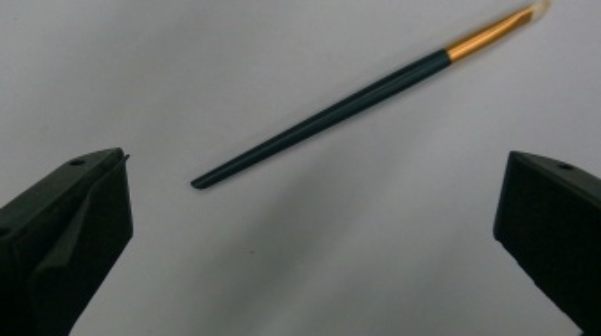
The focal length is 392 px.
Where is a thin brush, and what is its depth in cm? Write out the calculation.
Location: (362, 99)
Edges: (190, 185), (548, 6)
Size in the image = √((548 − 190)² + (185 − 6)²) = 400 px
Physical size ≈ 15.6 cm
Distance from the camera = focal length × physical size ÷ size in the image = 392 × 15.6 ÷ 400 = 15.3 cm
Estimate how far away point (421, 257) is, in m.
0.155
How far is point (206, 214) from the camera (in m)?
0.155
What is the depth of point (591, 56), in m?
0.151
